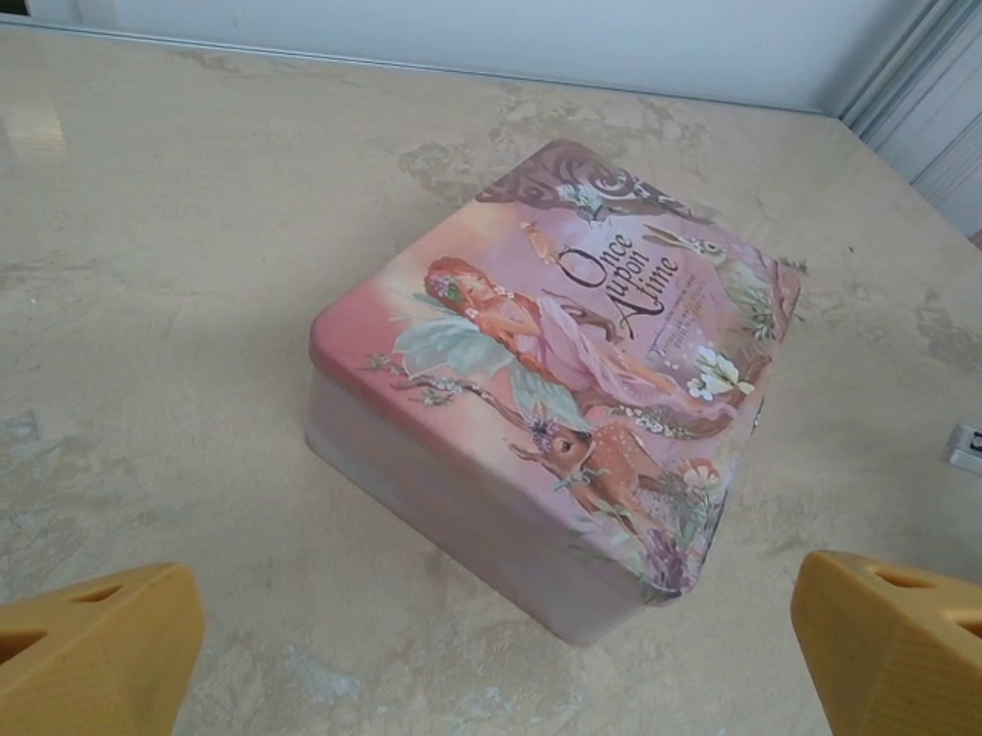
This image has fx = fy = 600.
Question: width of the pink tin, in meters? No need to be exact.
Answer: 0.18 m

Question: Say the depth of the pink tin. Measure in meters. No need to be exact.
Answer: 0.25 m

